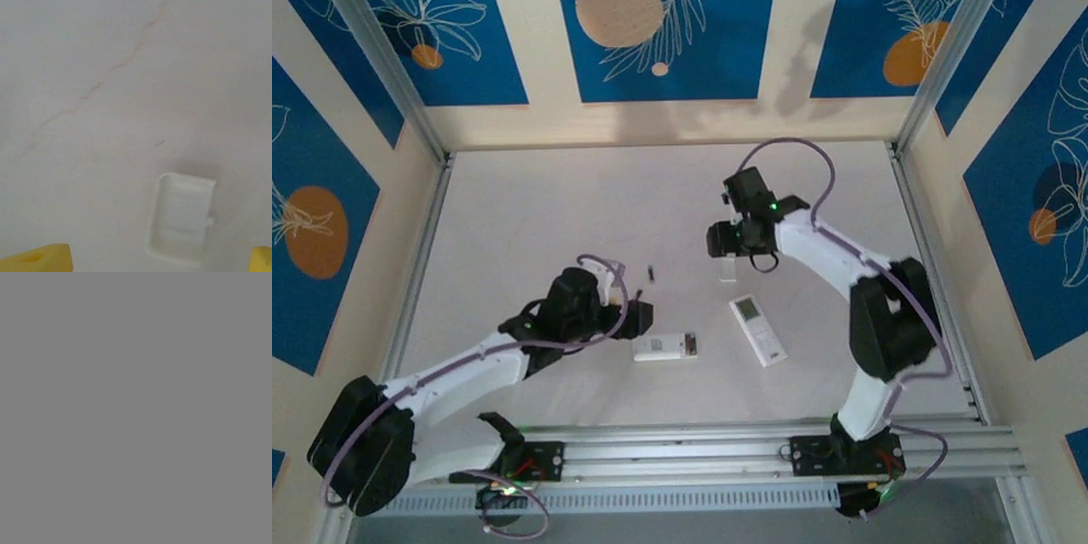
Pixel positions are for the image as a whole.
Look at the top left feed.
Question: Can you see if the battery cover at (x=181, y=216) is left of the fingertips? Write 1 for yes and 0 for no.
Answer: 0

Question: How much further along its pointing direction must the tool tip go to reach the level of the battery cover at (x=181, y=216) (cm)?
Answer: 8 centimeters.

